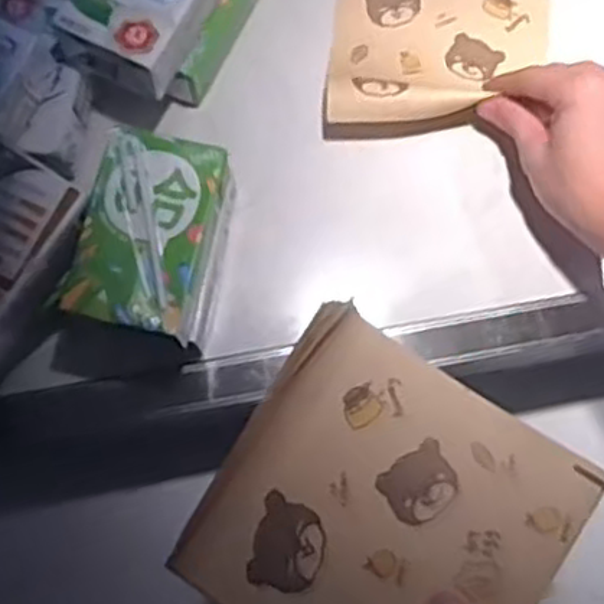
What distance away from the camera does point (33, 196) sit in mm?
475

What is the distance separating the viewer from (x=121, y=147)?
1.573ft

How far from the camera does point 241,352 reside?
21.38 inches

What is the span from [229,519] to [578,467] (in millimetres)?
153

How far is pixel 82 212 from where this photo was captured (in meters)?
0.48

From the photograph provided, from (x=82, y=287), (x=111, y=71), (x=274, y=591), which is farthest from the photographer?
(x=111, y=71)

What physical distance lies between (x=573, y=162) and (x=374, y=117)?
126mm

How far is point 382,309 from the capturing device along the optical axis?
563mm

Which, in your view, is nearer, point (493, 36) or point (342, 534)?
point (342, 534)

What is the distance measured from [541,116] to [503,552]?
0.852ft

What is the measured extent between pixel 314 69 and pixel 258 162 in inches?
2.94

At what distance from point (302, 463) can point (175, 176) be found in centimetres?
17.7

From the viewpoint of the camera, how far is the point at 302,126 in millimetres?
568

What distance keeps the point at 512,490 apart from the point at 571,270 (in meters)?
0.20

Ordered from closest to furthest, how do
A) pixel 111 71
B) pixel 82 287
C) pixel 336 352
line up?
pixel 336 352 → pixel 82 287 → pixel 111 71

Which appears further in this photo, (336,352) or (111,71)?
(111,71)

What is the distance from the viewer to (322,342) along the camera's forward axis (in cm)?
40.5

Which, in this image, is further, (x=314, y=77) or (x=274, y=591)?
(x=314, y=77)

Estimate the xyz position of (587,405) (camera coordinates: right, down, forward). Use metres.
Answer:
(0.208, 0.076, 0.659)

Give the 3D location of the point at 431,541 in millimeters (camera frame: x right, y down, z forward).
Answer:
(57, 105, 395)

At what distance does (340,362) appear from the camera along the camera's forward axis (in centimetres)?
40.7

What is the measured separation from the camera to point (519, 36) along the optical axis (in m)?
0.59

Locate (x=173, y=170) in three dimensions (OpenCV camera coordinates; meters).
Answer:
(-0.069, -0.071, 0.478)
